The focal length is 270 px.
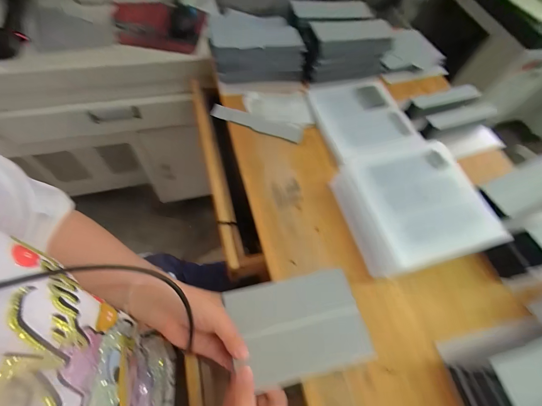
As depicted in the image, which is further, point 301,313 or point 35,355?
point 301,313

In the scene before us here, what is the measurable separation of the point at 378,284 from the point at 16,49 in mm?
788

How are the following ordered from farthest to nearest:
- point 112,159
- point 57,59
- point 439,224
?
point 112,159 > point 57,59 > point 439,224

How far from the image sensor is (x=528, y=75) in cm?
100.9

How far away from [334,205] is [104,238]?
12.48 inches

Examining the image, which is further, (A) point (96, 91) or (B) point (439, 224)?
(A) point (96, 91)

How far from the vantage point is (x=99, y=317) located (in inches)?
9.69

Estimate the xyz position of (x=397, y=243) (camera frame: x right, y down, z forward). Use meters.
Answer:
(0.162, 0.052, 0.343)

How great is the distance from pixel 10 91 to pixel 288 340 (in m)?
0.741

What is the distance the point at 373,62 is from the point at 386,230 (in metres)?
0.378

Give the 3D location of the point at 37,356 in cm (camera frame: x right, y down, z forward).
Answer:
(-16.1, 10.6, 18.5)

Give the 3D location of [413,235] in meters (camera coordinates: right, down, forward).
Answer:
(0.179, 0.042, 0.338)

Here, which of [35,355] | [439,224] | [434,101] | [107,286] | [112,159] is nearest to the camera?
[35,355]

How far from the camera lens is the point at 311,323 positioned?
12.26 inches

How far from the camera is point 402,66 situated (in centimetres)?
58.8

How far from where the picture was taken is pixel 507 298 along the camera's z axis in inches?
15.14

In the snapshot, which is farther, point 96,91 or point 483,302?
point 96,91

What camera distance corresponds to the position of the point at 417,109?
514 mm

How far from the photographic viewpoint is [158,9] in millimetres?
672

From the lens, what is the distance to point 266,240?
0.378 metres

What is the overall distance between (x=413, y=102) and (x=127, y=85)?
610mm

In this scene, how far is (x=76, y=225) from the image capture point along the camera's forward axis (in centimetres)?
33.4

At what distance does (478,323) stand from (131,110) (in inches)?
30.86
